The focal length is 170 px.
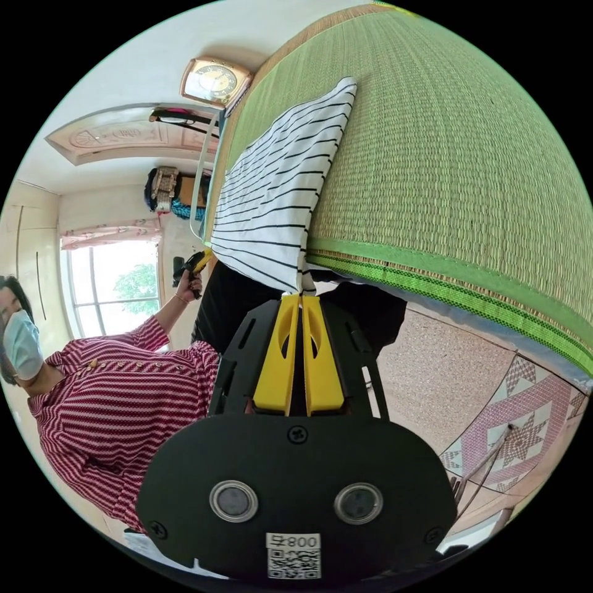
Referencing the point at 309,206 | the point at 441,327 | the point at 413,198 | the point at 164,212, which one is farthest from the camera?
the point at 164,212

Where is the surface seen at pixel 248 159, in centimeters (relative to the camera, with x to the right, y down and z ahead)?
(-12.1, -37.4, 35.0)

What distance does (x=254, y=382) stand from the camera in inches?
2.59

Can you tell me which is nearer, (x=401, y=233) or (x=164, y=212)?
(x=401, y=233)

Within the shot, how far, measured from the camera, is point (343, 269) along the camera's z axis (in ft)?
0.539

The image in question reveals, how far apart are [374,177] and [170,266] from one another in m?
2.805

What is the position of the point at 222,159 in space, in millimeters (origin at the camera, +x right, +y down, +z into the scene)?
(-336, -667, 596)

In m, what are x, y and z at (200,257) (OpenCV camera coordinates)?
(-0.315, -0.153, 0.518)

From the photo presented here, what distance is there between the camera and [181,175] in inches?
58.51

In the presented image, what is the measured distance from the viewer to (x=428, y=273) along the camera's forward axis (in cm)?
10.1

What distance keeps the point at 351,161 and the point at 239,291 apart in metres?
0.390

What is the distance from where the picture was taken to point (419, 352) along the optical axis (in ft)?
1.712

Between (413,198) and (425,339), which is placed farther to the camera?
(425,339)

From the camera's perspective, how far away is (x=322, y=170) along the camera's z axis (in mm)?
159

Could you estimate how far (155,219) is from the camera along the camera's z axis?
5.730 feet

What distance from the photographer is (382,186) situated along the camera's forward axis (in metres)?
0.119

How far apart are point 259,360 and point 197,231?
3.380ft

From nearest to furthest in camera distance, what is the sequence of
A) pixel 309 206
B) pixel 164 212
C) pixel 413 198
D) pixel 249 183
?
pixel 413 198
pixel 309 206
pixel 249 183
pixel 164 212

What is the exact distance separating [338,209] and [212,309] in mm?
410

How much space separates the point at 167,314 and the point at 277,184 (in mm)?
532

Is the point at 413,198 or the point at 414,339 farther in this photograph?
the point at 414,339

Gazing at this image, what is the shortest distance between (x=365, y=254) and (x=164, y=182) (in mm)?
2195

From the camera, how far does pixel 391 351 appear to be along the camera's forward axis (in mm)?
616
